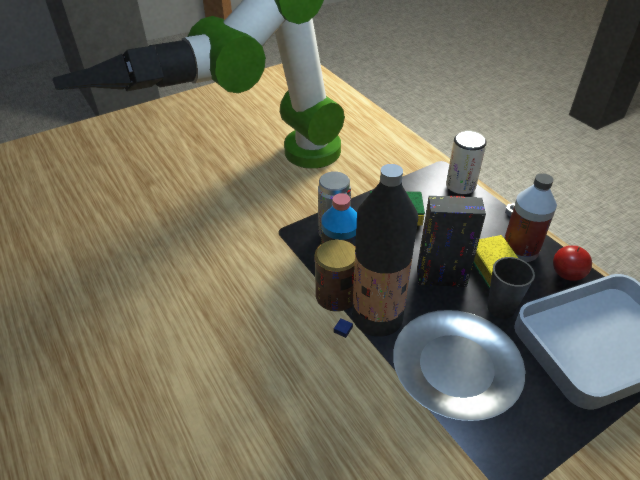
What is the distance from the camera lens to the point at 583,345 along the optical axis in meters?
0.895

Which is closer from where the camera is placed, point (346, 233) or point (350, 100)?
point (346, 233)

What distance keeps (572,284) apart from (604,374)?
0.191 meters

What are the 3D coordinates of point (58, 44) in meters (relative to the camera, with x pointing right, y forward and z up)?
(-1.491, 3.118, 1.114)

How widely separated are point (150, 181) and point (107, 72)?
386 mm

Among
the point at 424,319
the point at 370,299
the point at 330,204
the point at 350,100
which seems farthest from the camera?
the point at 350,100

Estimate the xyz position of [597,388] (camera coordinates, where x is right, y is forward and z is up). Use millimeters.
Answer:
(425, 838, -227)

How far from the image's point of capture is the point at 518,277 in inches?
36.49

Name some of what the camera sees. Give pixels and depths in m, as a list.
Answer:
- block [343,328]: 0.914 m
- box [450,240]: 0.916 m

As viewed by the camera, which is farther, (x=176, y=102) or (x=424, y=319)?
(x=176, y=102)

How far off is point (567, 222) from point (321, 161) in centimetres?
127.4

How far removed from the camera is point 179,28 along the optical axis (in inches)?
132.65

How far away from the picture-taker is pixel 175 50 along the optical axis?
3.004ft

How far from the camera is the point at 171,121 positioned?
1414 mm

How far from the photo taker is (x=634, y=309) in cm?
94.8

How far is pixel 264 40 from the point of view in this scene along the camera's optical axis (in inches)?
39.07

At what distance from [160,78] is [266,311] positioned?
42.8 cm

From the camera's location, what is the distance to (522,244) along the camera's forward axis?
3.313 feet
